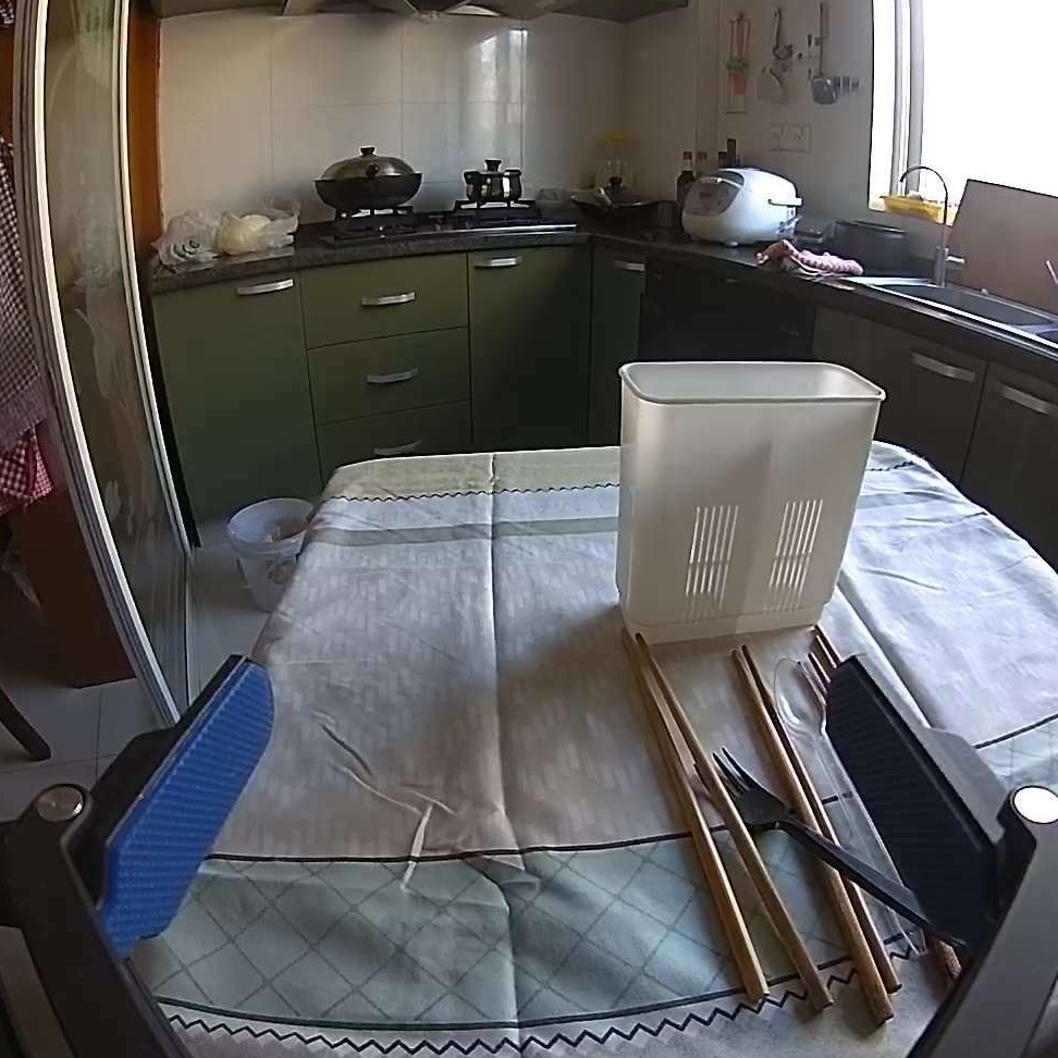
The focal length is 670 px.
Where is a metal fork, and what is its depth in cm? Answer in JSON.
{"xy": [761, 809], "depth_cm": 27.6}
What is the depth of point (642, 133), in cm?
224.8
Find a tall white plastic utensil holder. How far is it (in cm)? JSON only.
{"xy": [743, 465], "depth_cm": 33.8}
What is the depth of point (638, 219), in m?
2.02
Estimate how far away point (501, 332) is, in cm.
191.2
